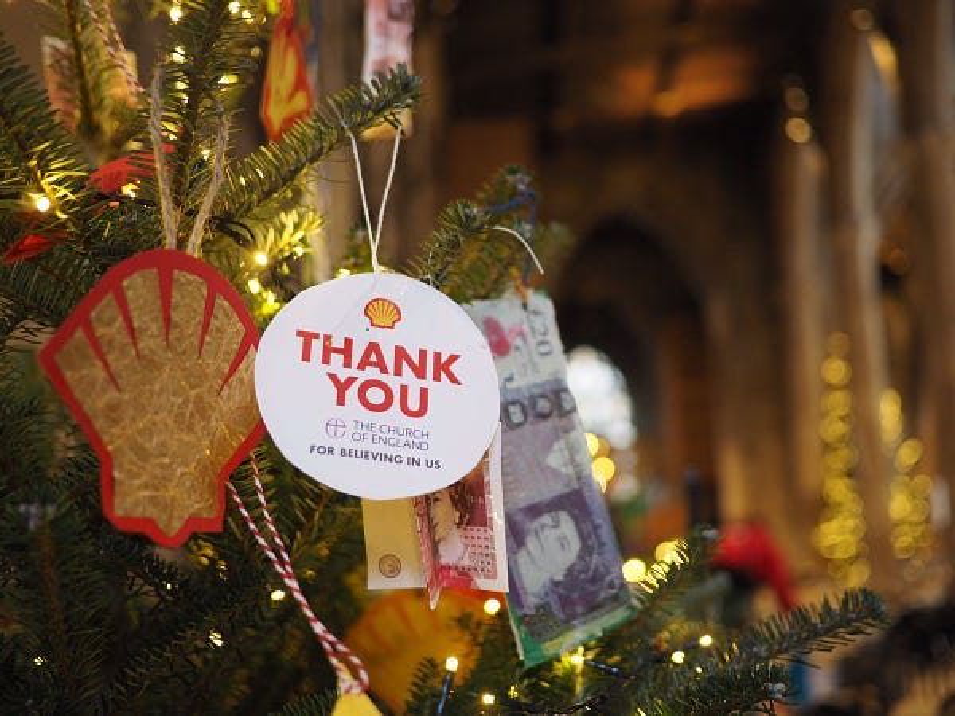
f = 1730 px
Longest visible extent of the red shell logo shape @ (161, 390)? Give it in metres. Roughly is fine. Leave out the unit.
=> 0.09
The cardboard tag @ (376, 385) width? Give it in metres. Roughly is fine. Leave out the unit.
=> 0.09
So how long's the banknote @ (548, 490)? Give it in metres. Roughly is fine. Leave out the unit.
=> 0.14
